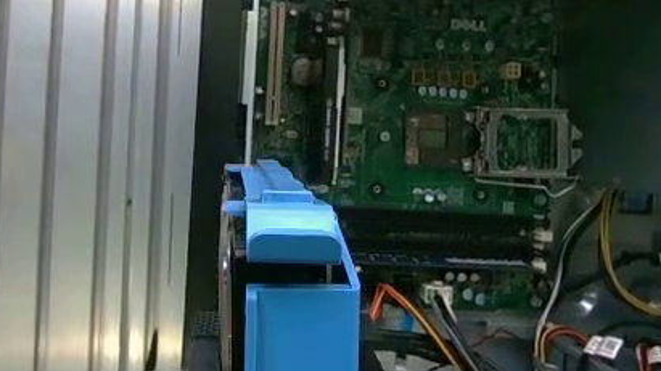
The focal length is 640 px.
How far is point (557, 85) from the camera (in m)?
0.463
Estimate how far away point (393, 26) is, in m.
0.457
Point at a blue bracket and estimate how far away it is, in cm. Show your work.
Pixel: (301, 326)
Edges: (246, 302), (359, 292)
Size in the image = √((359 - 246)² + (302 - 292)²) = 113 px
Physical size ≈ 2.0 cm
Distance from the camera = focal length × physical size / size in the image = 640 × 2.0 / 113 = 11.3 cm
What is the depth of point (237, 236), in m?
0.124
